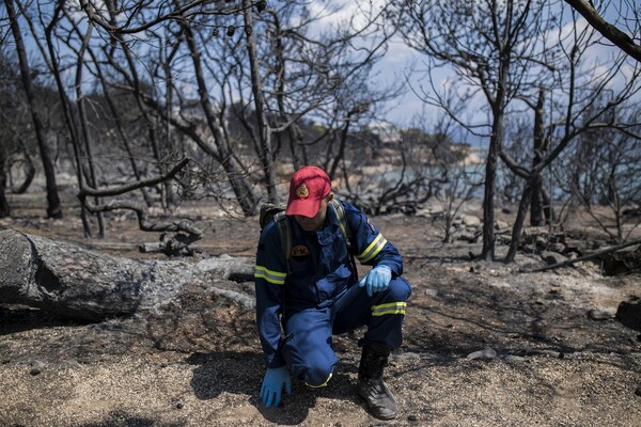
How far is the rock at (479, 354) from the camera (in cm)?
354.1
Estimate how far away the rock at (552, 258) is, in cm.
650.4
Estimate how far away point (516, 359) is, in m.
3.479
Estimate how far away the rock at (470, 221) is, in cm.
1026.6
